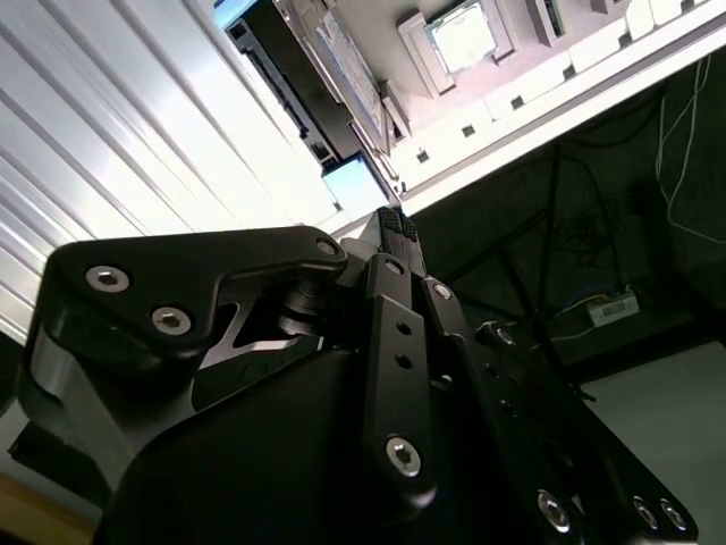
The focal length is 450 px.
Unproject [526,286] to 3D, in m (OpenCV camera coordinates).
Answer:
(0.526, 0.052, 1.425)

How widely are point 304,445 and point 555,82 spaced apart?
0.340 meters

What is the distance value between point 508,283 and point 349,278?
4.539 ft

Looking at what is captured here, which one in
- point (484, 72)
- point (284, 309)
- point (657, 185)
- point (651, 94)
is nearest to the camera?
point (284, 309)

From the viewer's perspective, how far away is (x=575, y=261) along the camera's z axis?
1402mm

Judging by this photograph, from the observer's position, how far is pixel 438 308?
11.9 centimetres

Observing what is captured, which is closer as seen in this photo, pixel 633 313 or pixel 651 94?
pixel 651 94

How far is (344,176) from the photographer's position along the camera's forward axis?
0.196 meters

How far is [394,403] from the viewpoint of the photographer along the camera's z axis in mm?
73

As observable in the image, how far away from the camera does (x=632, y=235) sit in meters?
1.355

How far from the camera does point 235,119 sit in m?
0.339

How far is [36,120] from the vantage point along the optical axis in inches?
13.33

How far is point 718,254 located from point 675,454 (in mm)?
644

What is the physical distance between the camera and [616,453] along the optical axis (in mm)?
94

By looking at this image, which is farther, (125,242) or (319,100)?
(319,100)

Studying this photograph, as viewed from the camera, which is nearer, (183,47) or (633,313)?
(183,47)

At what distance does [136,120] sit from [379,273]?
30.7 cm

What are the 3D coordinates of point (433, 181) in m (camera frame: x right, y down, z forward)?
(0.059, -0.074, 0.369)

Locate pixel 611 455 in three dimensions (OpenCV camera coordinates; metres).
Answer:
(0.052, 0.038, 0.092)

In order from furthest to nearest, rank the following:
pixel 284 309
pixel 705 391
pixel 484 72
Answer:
pixel 705 391 > pixel 484 72 > pixel 284 309

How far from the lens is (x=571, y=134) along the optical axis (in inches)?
46.42

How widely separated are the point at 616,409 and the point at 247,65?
1738mm

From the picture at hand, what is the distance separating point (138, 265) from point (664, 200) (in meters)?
1.539
